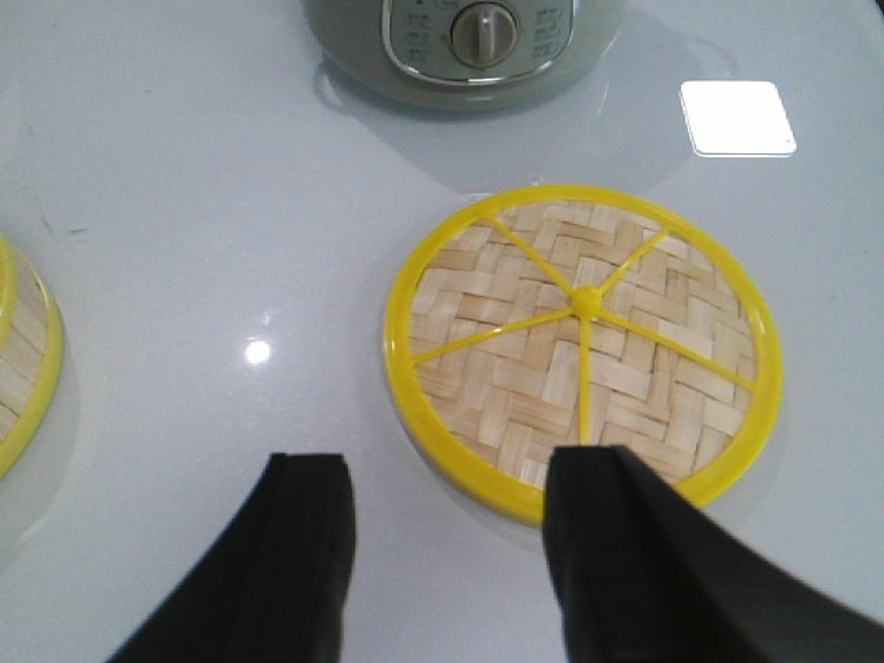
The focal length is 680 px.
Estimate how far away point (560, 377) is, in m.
0.35
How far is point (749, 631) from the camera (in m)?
0.07
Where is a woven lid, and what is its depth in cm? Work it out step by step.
Pixel: (562, 314)
Edges: (388, 372), (772, 327)
Size in the image = sqrt((772 - 388)^2 + (372 - 327)^2) = 387 px
Physical size ≈ 21.9 cm
Depth = focal length * physical size / size in the image = 680 * 21.9 / 387 = 38.5 cm
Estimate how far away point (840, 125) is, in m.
0.50
